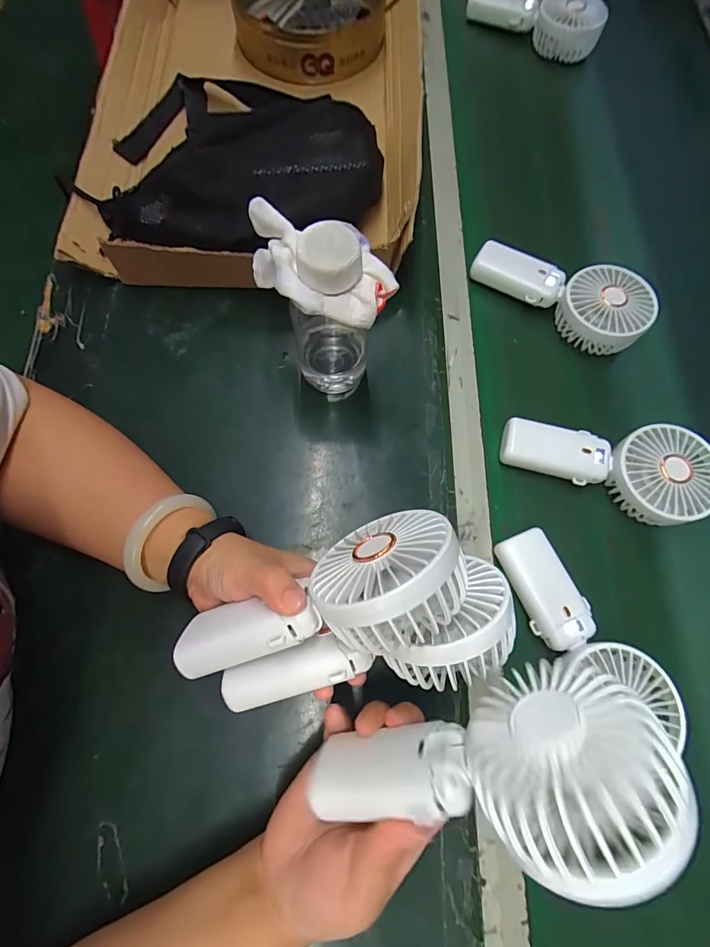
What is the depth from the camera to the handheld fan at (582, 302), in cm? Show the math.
Edge pixels: (481, 248), (648, 331)
Physical span across the view ~ 20.0 cm
Span in the image = sqrt((648 - 481)**2 + (331 - 248)**2) = 186 px
Focal length ~ 410 px
Distance = focal length * physical span / span in the image = 410 * 20.0 / 186 = 44.1 cm
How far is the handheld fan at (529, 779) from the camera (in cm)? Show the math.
Edge pixels: (323, 742), (689, 860)
Physical span across the view ~ 19.1 cm
Span in the image = sqrt((689 - 323)**2 + (860 - 742)**2) = 385 px
Distance = focal length * physical span / span in the image = 410 * 19.1 / 385 = 20.3 cm
